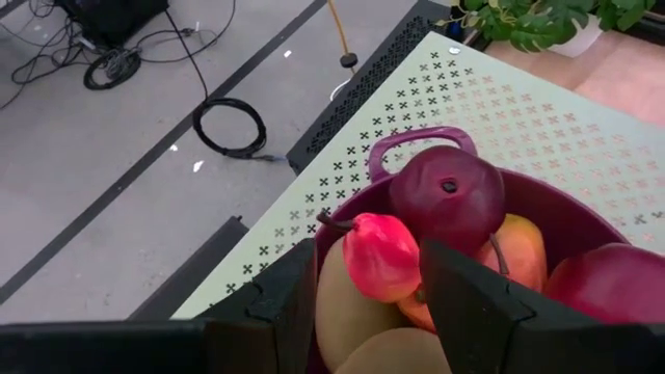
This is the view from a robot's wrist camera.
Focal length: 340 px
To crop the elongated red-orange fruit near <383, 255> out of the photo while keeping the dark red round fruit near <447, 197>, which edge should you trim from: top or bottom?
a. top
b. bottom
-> b. bottom
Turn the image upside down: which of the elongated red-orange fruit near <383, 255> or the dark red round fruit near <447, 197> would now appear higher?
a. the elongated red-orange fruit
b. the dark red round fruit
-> a. the elongated red-orange fruit
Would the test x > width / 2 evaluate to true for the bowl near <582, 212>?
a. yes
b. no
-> a. yes
